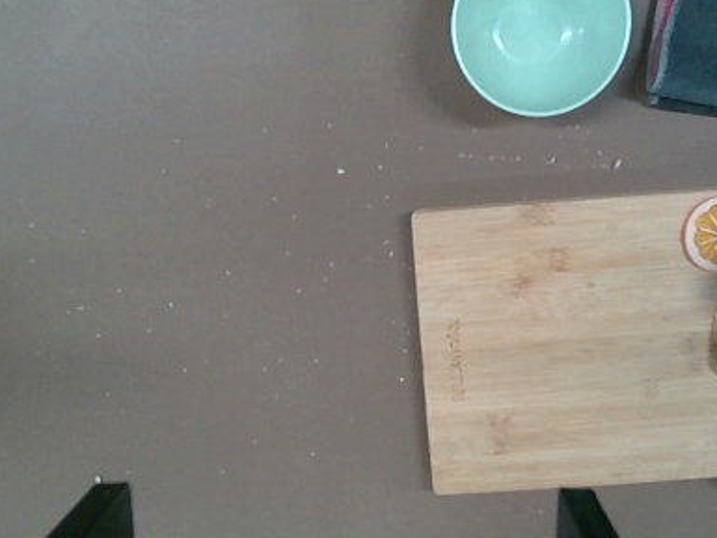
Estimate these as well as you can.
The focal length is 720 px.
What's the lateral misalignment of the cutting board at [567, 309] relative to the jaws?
It's 14.4 cm to the right.

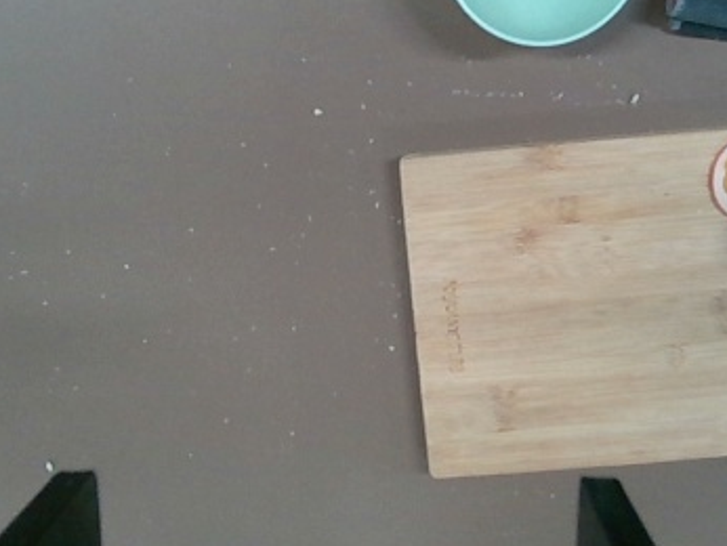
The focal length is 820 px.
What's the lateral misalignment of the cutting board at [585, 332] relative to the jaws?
It's 14.2 cm to the right.

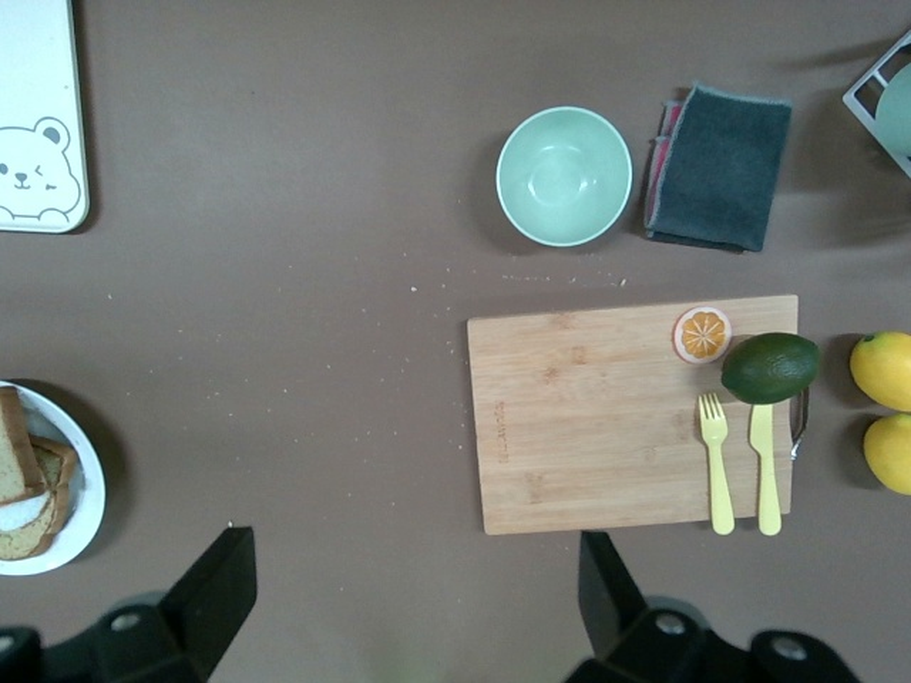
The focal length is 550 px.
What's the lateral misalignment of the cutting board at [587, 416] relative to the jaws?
It's 14.6 cm to the right.

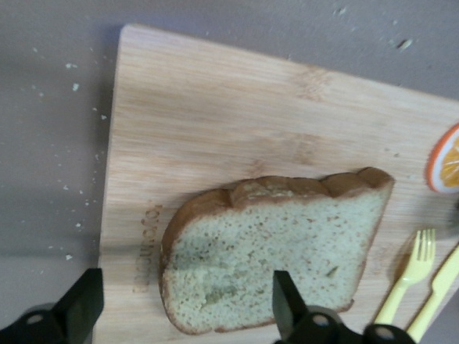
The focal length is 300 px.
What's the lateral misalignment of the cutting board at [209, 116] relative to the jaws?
It's 1.0 cm to the right.

